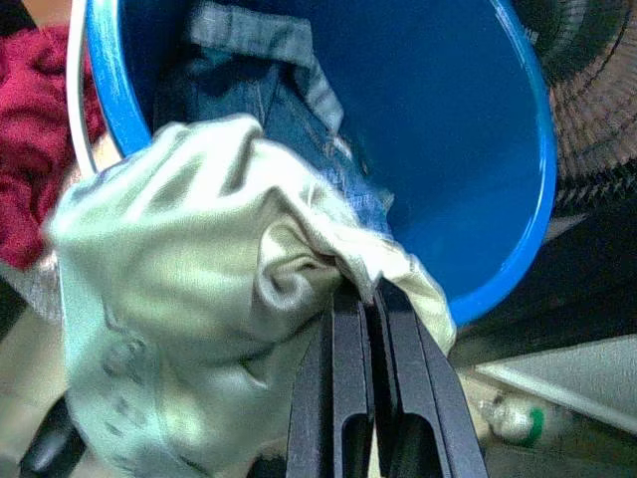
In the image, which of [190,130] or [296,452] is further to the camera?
[190,130]

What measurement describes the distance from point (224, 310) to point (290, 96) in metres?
0.33

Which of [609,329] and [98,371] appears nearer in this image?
[98,371]

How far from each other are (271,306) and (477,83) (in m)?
0.32

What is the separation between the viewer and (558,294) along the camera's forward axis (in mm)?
429

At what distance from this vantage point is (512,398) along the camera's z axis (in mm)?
705

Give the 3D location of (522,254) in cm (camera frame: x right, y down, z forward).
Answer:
(13.9, 1.3, 27.4)

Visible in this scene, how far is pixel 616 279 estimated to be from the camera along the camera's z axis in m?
0.36

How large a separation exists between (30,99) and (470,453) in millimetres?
507

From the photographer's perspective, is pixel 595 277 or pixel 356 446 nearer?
pixel 356 446

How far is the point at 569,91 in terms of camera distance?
0.33m

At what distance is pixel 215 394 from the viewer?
122 mm

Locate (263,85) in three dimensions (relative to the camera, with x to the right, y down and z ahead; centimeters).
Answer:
(-5.1, -14.1, 37.8)

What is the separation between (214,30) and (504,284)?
30.2 centimetres

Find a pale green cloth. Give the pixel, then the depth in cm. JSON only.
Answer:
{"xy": [199, 300], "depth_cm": 10.6}

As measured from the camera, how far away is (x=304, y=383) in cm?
7.5

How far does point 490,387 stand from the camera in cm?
73.3

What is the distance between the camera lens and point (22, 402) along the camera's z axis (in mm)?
619
